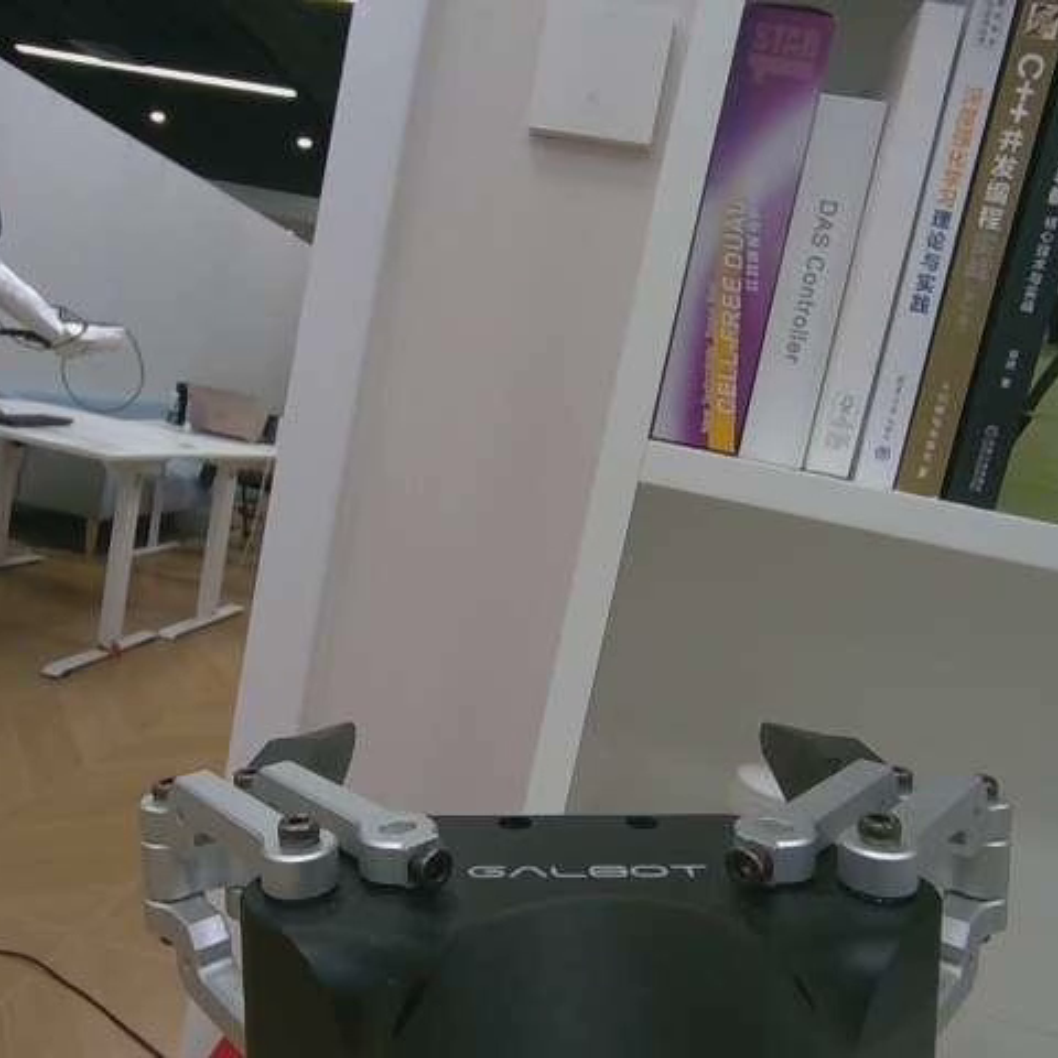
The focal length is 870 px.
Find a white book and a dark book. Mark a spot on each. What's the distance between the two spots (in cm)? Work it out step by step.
White book: pixel (803, 289), depth ≈ 39.9 cm
Dark book: pixel (1048, 221), depth ≈ 37.6 cm
Difference across the image ≈ 10.2 cm
Depth difference = 39.9 − 37.6 = 2.3 cm
Total distance = √(difference across the image² + depth difference²) = √(10.2² + 2.3²) = 10.5 cm
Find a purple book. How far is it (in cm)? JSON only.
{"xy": [743, 221], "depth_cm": 40.1}
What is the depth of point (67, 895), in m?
1.693
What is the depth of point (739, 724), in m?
0.609
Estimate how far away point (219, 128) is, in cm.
584.2
